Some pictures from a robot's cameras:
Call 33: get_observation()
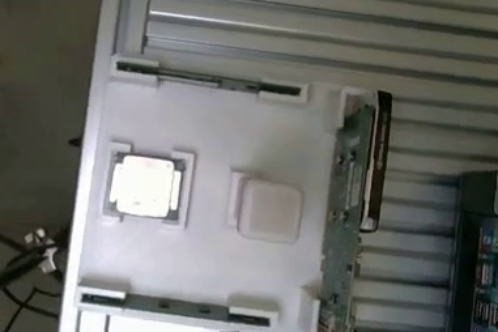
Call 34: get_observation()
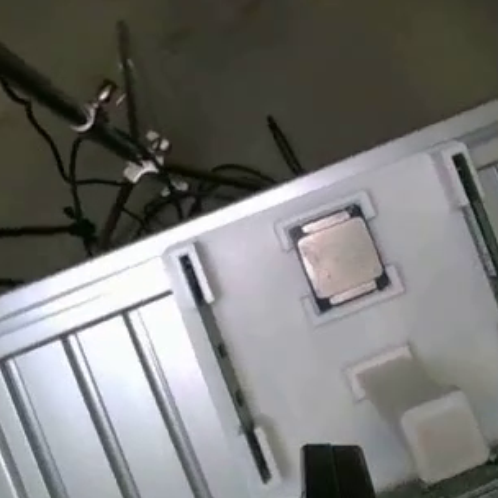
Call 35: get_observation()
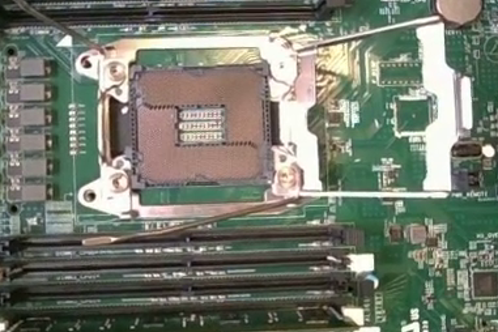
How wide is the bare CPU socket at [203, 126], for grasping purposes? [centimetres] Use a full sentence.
Side to side, the width of the bare CPU socket at [203, 126] is about 5.8 centimetres.
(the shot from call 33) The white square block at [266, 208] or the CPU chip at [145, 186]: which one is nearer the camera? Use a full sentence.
Weighing the white square block at [266, 208] against the CPU chip at [145, 186] for camera distance, the nearer is the white square block.
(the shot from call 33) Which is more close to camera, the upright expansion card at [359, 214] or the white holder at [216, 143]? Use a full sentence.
Comparing the upright expansion card at [359, 214] and the white holder at [216, 143], the smaller distance from the camera belongs to the upright expansion card.
